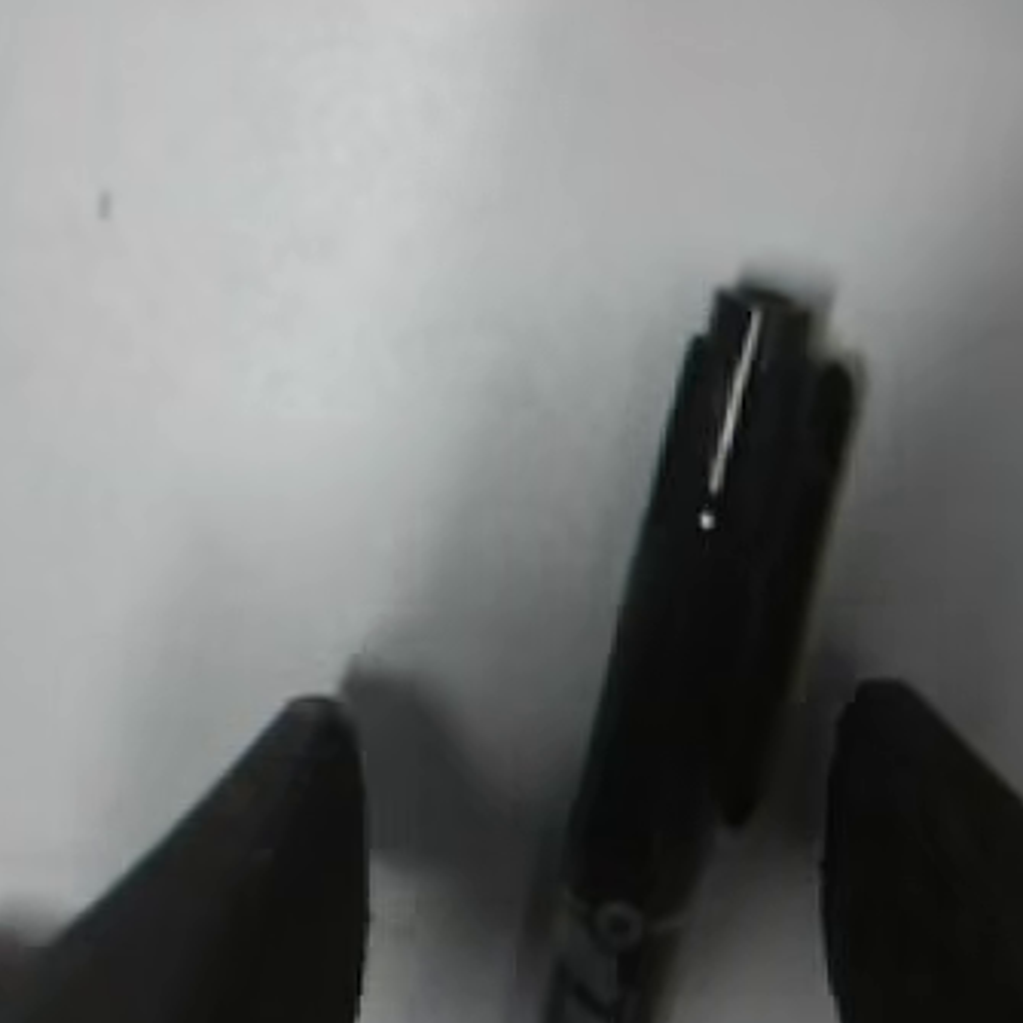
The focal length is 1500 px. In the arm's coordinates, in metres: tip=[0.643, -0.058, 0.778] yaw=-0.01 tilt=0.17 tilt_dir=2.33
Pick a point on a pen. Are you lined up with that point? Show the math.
Pen: at (709, 618)
Where the gripper would land: (605, 817)
Gap right in the image ≈ 0.009 m
Gap up in the image ≈ 0.020 m
Image right, in the arm's axes = (cos(yaw), sin(yaw)) = (cos(-0.01), sin(-0.01)) = (1.000, -0.010)
Image up, in the arm's axes = (-sin(yaw), cos(yaw)) = (0.010, 1.000)
Move = gap right × image right + gap up × image up = 0.009 × (1.000, -0.010) + 0.020 × (0.010, 1.000) = (0.009, 0.020) m
Target = tip + move = (0.643, -0.058) + (0.009, 0.020) = (0.652, -0.038) m
Length of the move = √(0.009² + 0.020²) = 0.022 m
Lined up (within 0.02 m)? 0.022 ≥ 0.02, so no
